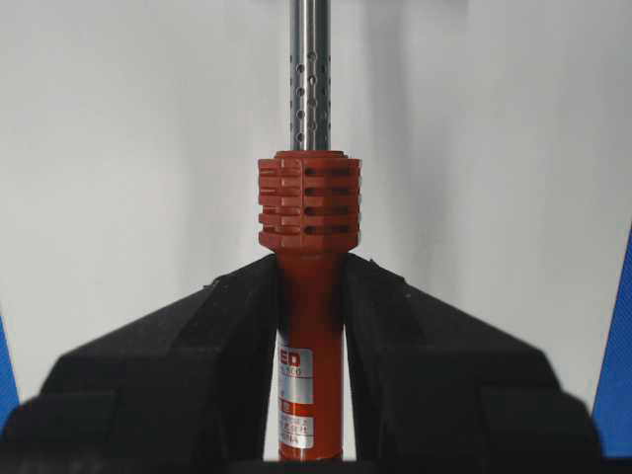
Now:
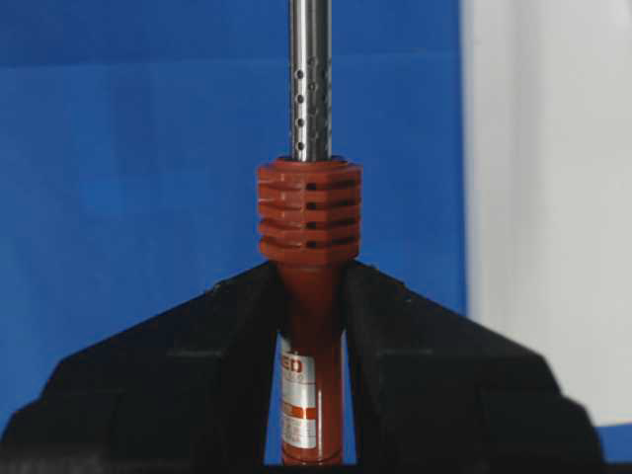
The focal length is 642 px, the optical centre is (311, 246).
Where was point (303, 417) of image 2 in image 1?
moved
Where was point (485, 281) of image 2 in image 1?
hidden
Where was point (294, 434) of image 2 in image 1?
moved
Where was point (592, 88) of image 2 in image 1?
[210, 133]
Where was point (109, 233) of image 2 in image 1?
out of view
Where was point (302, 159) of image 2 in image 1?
moved
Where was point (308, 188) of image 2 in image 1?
moved
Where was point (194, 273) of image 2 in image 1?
out of view
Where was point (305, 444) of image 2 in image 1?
moved
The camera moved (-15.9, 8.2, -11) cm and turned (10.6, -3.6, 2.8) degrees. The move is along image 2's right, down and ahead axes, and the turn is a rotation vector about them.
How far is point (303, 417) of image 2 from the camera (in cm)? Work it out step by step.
Match in image 1: it moved, so can't triangulate
Depth ≈ 15.5 cm
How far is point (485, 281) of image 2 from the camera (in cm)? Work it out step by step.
Match in image 1: hidden, so can't triangulate
Depth ≈ 33.1 cm
